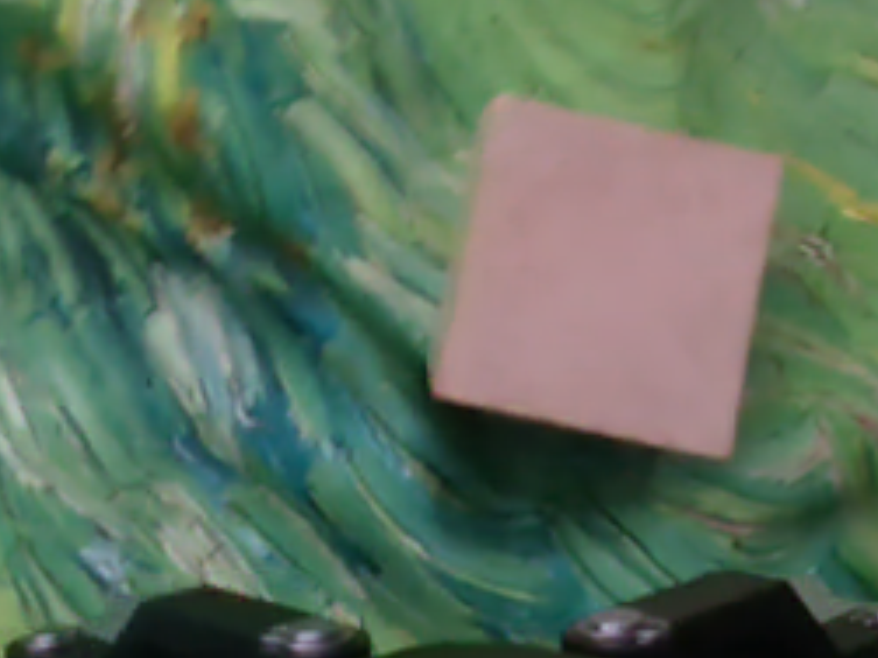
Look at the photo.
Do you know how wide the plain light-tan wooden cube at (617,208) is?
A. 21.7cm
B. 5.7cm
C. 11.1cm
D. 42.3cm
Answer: B
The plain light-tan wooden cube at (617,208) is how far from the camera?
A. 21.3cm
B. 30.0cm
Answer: B
